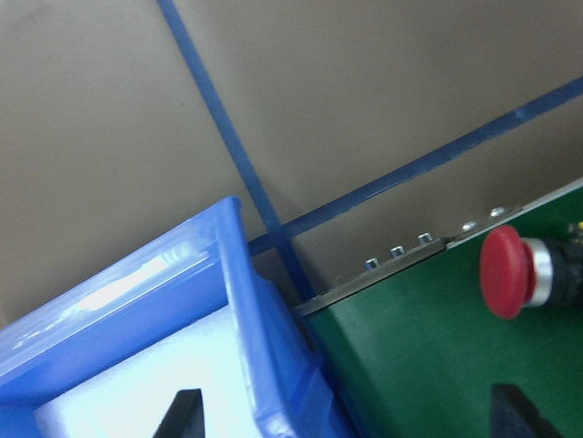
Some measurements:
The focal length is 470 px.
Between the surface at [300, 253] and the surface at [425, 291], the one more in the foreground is the surface at [425, 291].
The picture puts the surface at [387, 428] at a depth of 21.8cm.
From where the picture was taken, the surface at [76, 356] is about 27.2cm away.
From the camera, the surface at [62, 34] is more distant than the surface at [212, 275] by 8.8cm.
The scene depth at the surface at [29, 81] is 34.2cm.
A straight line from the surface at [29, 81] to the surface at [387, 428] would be 32.8cm long.
